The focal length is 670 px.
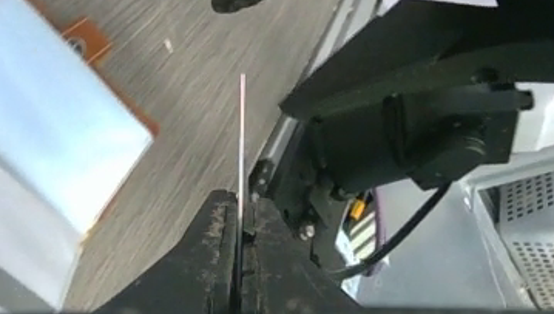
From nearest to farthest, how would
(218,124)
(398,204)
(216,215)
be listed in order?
(216,215) < (218,124) < (398,204)

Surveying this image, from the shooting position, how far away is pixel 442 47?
0.251 m

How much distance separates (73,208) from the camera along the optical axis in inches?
10.95

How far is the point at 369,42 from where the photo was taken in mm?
280

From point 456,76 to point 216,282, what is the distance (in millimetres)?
179

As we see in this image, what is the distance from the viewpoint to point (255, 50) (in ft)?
1.559

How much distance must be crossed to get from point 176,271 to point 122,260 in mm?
228

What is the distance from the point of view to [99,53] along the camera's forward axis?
1.014ft

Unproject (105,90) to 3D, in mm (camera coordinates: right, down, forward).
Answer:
(-78, -30, 299)

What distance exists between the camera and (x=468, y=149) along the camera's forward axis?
413mm

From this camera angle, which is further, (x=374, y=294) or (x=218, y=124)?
(x=374, y=294)

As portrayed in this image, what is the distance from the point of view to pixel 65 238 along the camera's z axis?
0.267m

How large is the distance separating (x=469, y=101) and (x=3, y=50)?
27.7cm

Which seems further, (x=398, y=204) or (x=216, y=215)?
(x=398, y=204)

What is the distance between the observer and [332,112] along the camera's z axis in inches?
10.61

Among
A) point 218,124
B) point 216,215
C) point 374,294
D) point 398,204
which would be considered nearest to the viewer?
point 216,215

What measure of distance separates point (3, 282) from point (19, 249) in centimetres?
1.5

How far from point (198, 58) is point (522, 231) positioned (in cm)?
55.3

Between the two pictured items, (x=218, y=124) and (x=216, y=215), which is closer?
(x=216, y=215)

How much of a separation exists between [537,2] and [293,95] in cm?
10.1

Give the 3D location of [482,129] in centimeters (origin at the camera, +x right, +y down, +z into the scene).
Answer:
(12.6, -1.8, 41.7)

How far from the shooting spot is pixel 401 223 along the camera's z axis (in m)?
0.560

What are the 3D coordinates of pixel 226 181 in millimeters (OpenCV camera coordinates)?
(-31, 14, 402)
